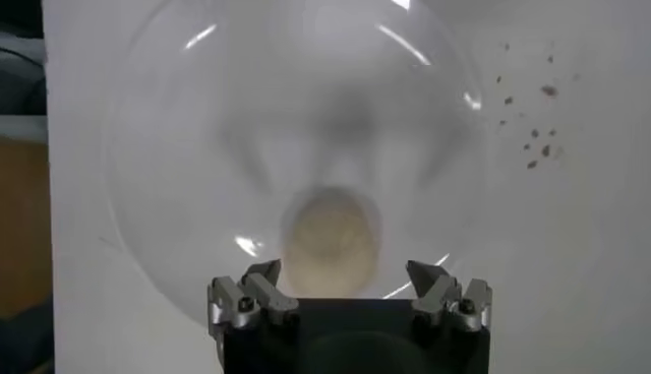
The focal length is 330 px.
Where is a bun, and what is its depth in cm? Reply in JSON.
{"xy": [330, 244], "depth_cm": 29.4}
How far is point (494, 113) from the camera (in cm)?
29.8
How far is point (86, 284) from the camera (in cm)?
28.4
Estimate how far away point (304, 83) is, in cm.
28.4
